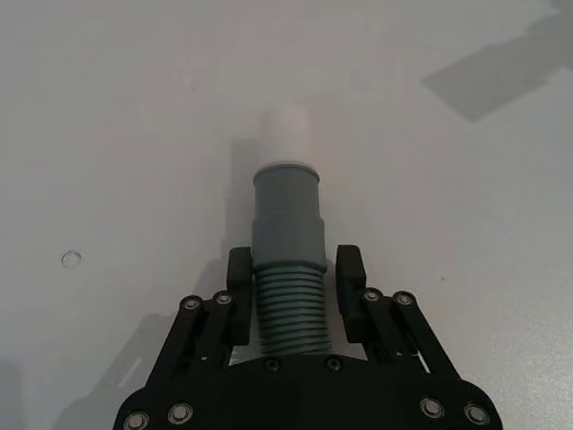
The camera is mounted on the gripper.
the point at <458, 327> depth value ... 17.0 centimetres.
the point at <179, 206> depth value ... 19.1 centimetres.
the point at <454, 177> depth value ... 19.4 centimetres.
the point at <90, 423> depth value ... 16.1 centimetres.
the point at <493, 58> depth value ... 22.2 centimetres.
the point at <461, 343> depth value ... 16.8 centimetres.
